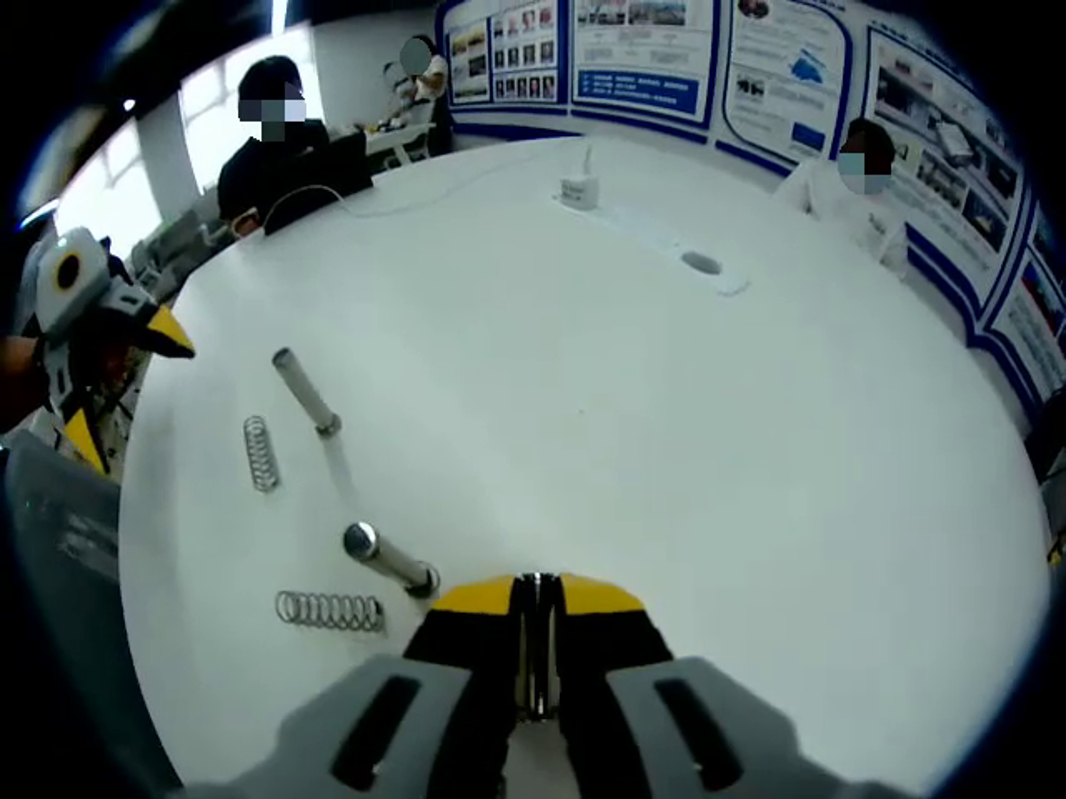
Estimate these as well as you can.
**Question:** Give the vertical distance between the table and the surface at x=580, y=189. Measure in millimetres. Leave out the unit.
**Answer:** 31

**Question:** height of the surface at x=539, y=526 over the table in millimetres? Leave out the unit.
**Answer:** 0

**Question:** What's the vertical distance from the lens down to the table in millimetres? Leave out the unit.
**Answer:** 148

